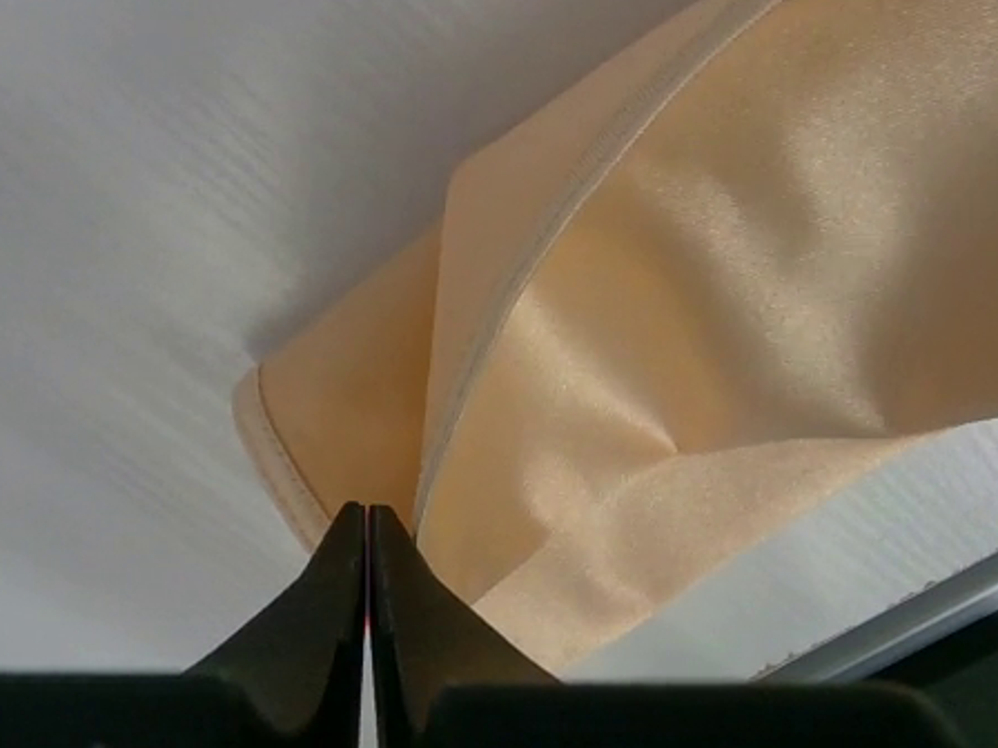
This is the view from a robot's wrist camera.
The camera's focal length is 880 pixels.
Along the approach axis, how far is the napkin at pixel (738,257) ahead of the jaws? 1.6 in.
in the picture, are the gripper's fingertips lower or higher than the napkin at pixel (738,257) Lower.
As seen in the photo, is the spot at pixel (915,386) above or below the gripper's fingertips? Above.
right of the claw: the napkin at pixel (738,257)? Yes.
